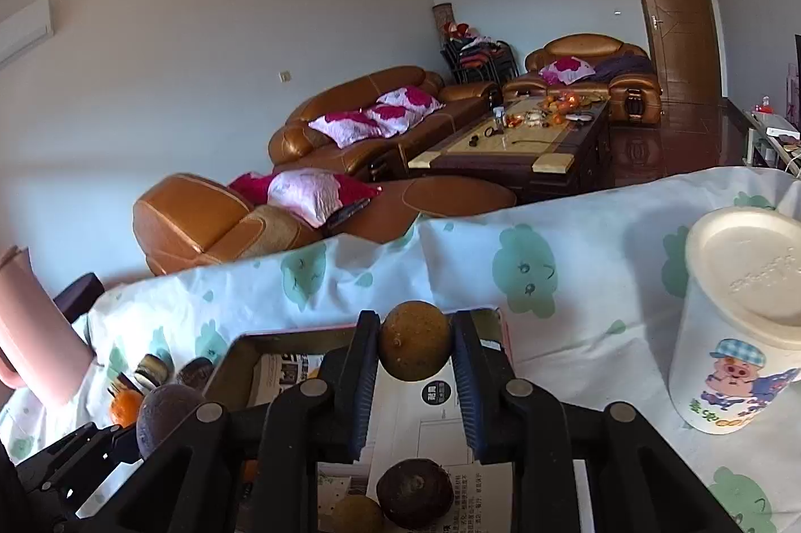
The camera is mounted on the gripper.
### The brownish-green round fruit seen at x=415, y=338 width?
About 0.023 metres across.

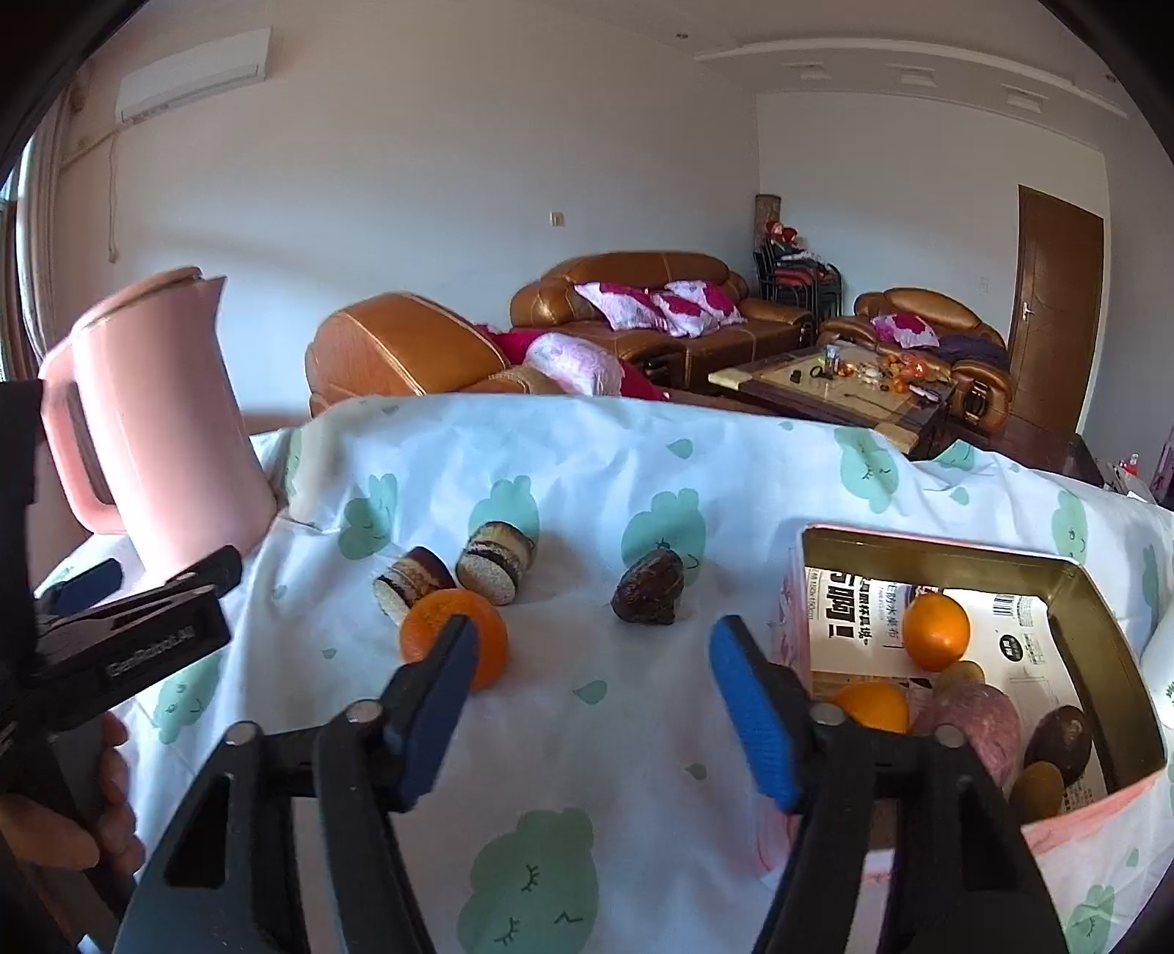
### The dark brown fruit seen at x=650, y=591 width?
About 0.028 metres across.

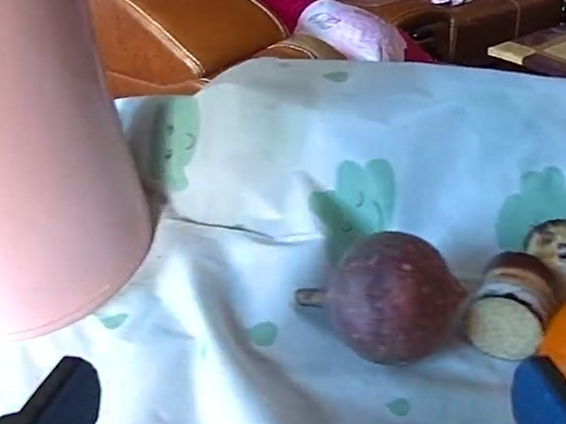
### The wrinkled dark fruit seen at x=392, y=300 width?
About 0.047 metres across.

